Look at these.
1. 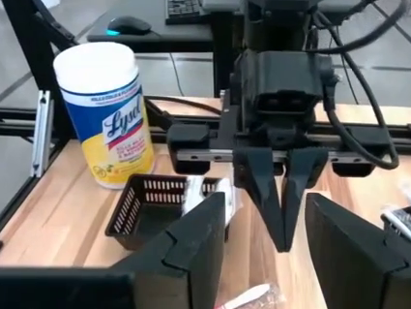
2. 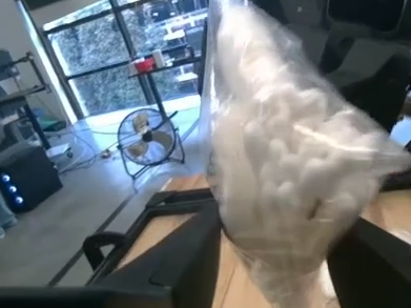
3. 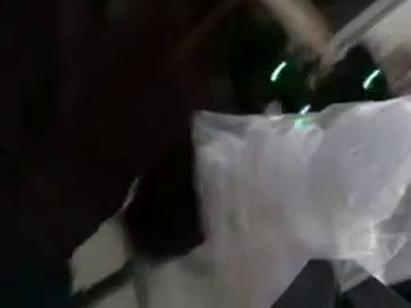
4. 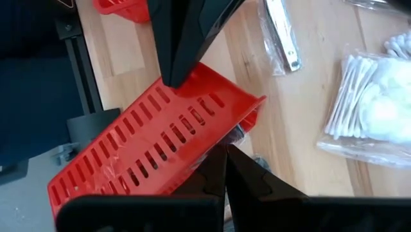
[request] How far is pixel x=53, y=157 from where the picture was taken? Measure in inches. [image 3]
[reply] 26.5 inches
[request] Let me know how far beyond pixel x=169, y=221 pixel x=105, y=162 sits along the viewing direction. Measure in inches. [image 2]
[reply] 135.0 inches
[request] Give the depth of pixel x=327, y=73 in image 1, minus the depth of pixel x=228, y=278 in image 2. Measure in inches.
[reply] -12.5 inches
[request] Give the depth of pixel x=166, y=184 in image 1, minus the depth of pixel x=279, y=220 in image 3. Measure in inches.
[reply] 14.2 inches
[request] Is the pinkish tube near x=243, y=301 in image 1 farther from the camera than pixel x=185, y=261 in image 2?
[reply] yes
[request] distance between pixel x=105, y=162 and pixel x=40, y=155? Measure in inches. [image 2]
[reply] 28.5 inches
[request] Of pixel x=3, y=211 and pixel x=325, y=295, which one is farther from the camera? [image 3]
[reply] pixel x=3, y=211
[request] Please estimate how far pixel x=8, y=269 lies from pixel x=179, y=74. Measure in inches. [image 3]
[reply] 13.6 inches
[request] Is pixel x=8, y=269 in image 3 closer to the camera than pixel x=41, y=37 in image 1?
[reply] no
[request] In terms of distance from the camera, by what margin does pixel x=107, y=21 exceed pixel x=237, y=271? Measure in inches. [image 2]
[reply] 155.9 inches
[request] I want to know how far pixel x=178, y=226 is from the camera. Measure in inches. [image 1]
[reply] 3.1 inches
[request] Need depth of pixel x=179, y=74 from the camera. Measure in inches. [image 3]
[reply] 27.0 inches
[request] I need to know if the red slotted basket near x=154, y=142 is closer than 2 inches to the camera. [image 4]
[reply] no
